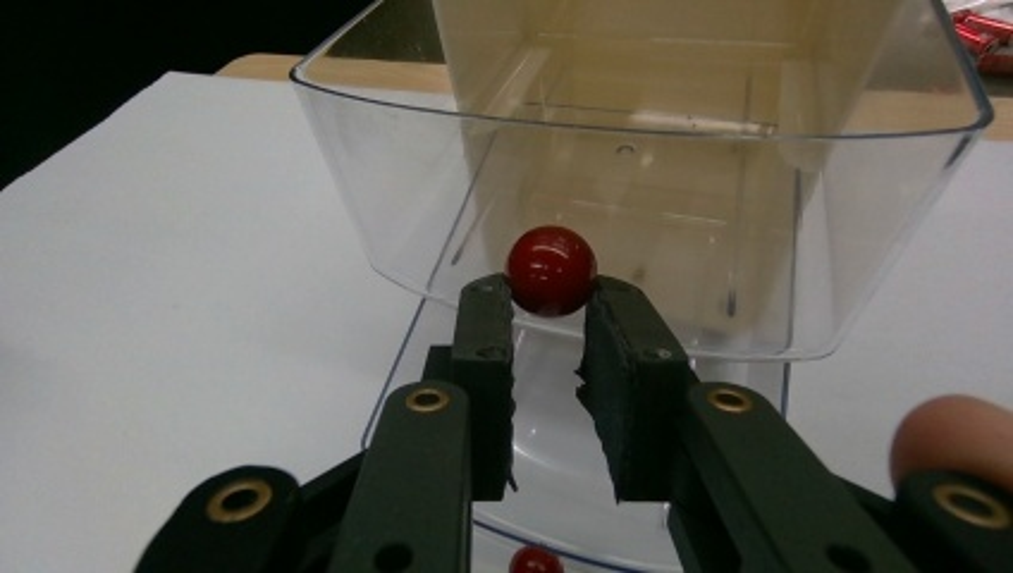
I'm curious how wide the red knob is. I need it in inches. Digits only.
0.7
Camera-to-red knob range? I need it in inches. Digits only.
4.1
